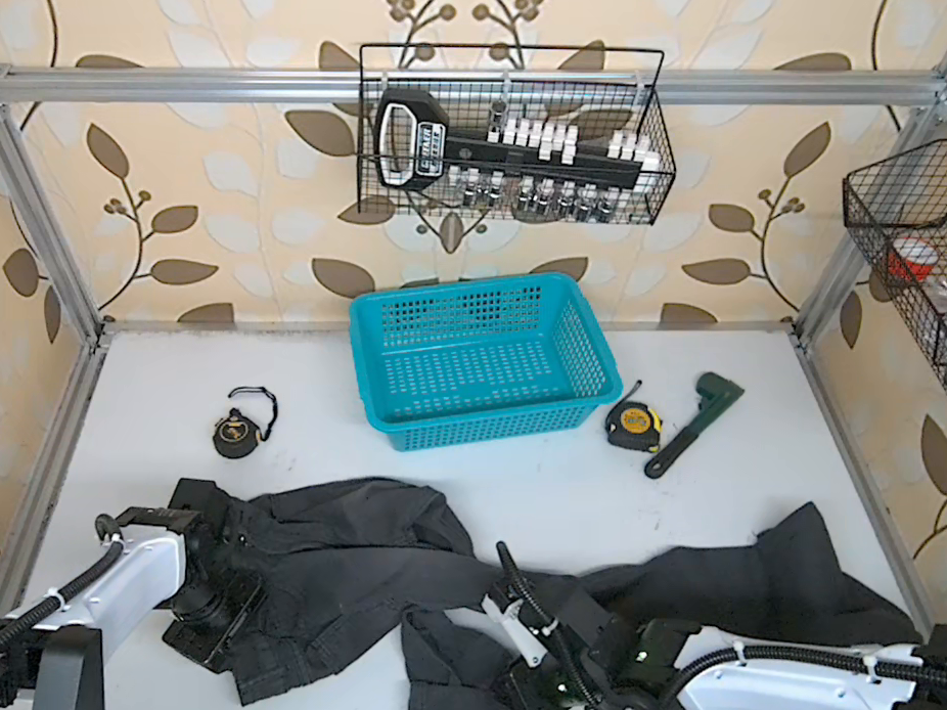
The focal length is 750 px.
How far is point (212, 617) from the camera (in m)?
0.763
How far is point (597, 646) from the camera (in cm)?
67.3
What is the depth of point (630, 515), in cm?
102.2
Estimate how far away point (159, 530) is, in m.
0.632
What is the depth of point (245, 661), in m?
0.843
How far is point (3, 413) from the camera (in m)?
1.020
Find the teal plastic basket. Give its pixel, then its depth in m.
(484, 360), 1.192 m
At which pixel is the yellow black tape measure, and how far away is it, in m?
(633, 425), 1.075 m
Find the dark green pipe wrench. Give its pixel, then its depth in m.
(717, 394), 1.125 m
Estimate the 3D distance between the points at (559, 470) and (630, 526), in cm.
12.0
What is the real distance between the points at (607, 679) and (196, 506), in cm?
42.0
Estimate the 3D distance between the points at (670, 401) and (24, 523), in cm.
95.1
